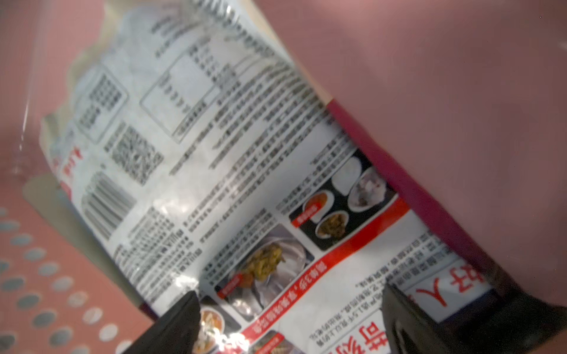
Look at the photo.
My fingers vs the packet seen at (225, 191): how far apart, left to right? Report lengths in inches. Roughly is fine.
1 inch left
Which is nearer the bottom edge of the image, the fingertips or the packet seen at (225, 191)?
the fingertips
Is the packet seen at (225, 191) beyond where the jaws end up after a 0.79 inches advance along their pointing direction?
no
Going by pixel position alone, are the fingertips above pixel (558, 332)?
yes
